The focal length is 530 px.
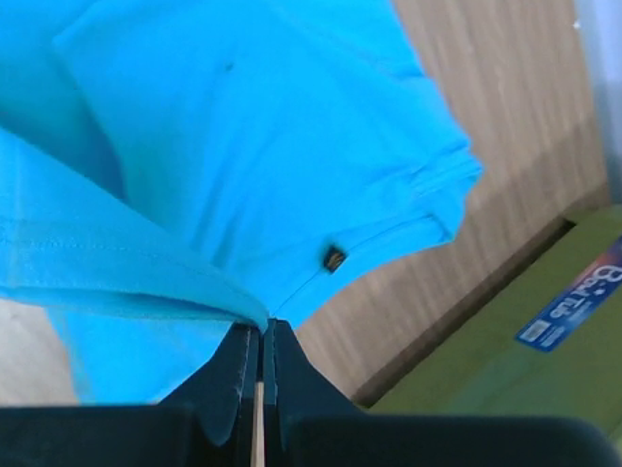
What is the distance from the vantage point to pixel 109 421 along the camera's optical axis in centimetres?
3.3

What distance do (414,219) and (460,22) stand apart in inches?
5.17

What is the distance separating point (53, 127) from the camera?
0.248m

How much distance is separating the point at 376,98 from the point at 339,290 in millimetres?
125

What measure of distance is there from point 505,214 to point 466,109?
94mm

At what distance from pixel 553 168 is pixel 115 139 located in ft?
1.120

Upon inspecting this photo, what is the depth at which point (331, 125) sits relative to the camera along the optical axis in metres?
0.316

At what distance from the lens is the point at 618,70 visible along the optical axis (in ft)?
1.498

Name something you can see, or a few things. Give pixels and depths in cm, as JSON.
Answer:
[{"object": "olive bin", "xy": [475, 400], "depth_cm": 32.8}]

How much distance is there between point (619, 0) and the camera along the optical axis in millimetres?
425

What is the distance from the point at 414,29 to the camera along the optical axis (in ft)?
1.130

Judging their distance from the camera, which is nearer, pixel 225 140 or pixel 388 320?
pixel 225 140

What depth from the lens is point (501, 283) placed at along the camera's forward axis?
1.452 feet

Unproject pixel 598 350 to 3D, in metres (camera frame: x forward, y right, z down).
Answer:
(0.318, 0.167, 0.069)

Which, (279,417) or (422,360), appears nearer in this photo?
(279,417)

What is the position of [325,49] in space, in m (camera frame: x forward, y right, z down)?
(0.310, 0.008, -0.104)

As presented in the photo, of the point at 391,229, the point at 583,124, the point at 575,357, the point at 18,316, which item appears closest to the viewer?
the point at 18,316

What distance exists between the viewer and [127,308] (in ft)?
0.516
